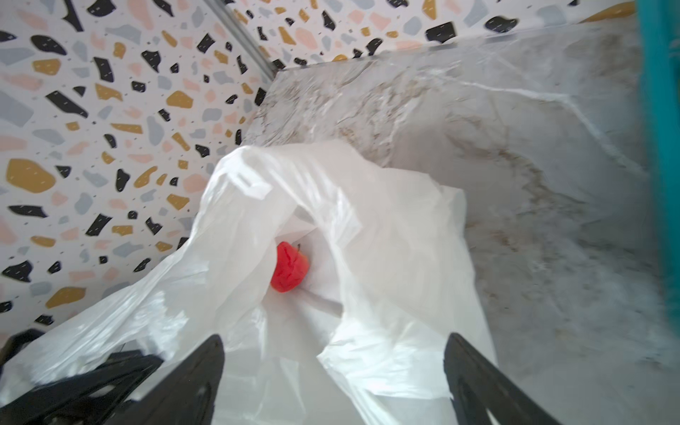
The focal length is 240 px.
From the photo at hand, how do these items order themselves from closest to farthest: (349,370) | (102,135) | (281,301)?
1. (349,370)
2. (281,301)
3. (102,135)

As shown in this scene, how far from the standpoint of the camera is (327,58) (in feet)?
2.116

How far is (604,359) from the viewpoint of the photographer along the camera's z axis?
0.222 meters

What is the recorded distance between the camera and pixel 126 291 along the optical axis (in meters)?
0.193

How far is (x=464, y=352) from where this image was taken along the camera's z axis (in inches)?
3.19

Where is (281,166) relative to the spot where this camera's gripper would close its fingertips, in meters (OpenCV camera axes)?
(-0.030, -0.074, 0.047)

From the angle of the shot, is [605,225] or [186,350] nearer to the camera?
[186,350]

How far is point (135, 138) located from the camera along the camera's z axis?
0.568 meters

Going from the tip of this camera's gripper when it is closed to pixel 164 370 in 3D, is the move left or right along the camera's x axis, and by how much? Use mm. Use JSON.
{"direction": "left", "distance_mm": 141}

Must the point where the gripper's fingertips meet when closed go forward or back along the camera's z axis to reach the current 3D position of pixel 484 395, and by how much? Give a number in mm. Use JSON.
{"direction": "back", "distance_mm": 24}

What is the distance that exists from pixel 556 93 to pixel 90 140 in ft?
2.799

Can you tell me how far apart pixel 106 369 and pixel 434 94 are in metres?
0.527

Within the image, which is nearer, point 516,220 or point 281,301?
point 516,220

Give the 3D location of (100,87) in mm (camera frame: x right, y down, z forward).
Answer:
(-500, -245, 507)

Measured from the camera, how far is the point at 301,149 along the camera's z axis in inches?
6.05

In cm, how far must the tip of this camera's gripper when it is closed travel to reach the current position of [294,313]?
32.5

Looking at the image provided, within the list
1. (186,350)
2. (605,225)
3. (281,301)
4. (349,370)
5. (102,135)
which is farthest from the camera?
(102,135)

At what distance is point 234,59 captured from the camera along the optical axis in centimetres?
70.1

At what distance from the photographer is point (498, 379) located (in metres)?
0.069

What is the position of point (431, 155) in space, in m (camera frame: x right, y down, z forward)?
(0.157, -0.083, 0.386)

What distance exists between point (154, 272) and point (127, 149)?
536 mm

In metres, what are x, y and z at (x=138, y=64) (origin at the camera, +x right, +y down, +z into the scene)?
(-0.450, -0.312, 0.544)

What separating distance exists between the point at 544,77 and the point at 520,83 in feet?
0.091

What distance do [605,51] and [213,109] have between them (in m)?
0.805

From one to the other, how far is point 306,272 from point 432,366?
0.918ft

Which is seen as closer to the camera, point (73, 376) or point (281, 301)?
point (73, 376)

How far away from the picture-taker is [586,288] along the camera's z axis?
0.244 m
